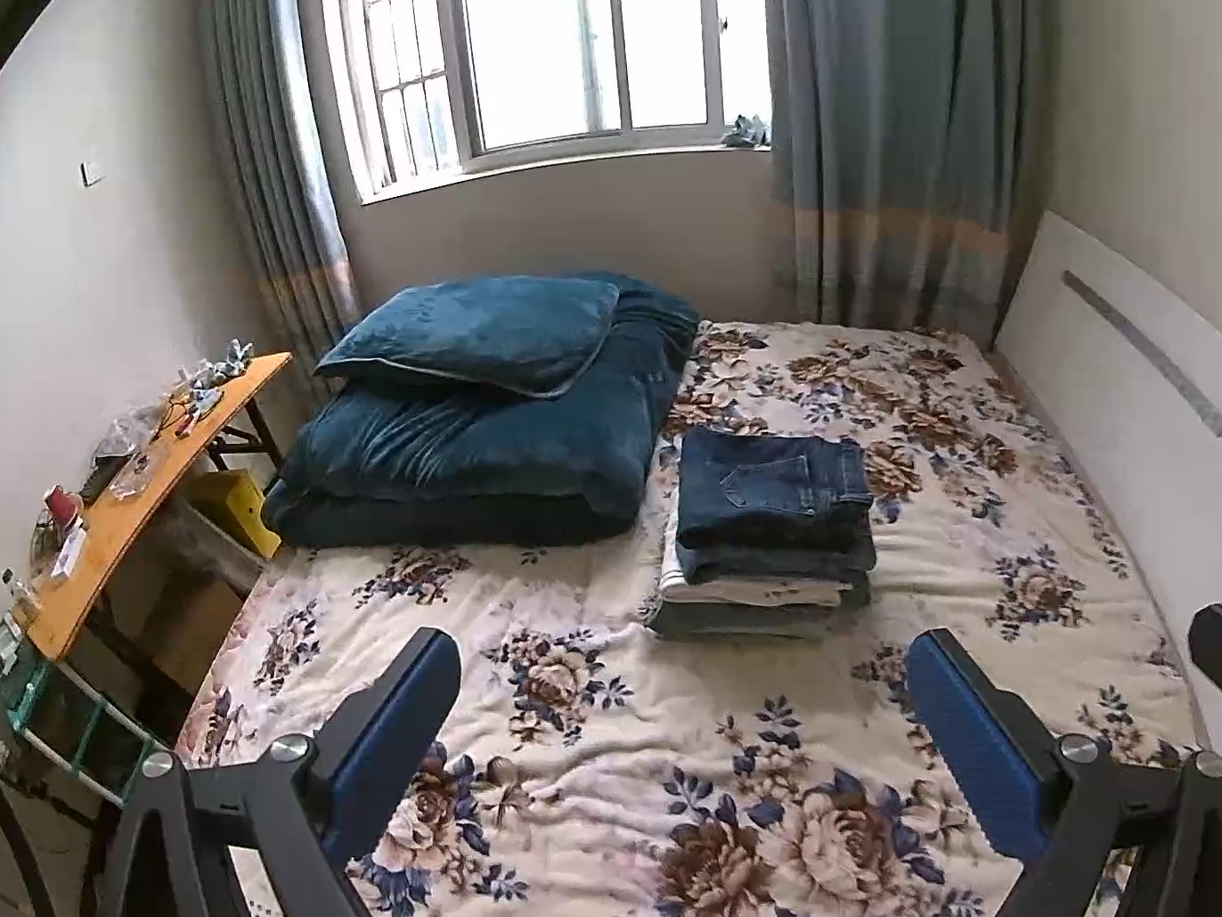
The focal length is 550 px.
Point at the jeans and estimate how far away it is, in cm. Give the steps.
Position in the image: (747, 491)
Opposite edges: (679, 488), (868, 489)
Size in pixels = sqrt((868 - 679)^2 + (489 - 488)^2) = 189 px
Real size ≈ 25.2 cm
Distance from the camera = focal length * real size / size in pixels = 550 * 25.2 / 189 = 73.3 cm
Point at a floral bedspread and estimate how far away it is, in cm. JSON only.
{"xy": [633, 825], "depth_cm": 56.5}
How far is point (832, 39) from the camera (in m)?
1.020
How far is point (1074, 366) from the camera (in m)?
1.058
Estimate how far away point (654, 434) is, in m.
1.052
